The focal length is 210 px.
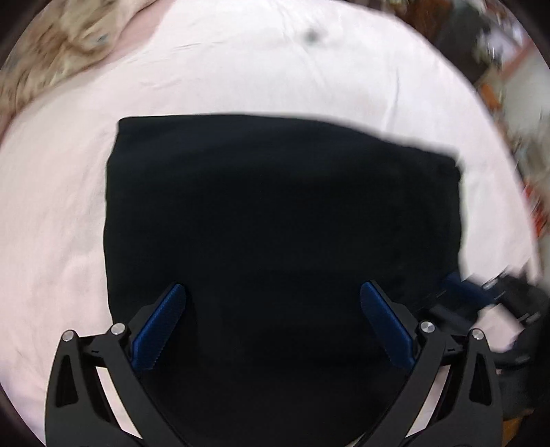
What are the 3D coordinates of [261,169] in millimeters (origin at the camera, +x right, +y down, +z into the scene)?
(-8, -38, 138)

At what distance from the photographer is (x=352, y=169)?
0.142 m

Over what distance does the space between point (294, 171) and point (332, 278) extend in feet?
0.246

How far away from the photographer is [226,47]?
0.230m

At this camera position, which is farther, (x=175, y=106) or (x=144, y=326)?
(x=175, y=106)

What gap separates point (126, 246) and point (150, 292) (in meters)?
0.038

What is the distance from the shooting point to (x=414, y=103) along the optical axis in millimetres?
264

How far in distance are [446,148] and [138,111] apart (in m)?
0.442

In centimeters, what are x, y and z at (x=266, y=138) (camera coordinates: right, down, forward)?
(-0.5, -6.5, 14.7)

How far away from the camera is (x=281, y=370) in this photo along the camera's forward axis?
11.0 cm

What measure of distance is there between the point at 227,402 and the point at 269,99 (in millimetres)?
273

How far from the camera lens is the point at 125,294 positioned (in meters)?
0.111

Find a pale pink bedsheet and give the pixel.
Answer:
[51,224]

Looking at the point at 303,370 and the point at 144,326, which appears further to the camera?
the point at 303,370

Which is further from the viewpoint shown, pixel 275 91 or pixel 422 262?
pixel 275 91

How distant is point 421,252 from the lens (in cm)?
14.3

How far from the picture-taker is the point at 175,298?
0.101m

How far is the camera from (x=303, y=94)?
0.214 m
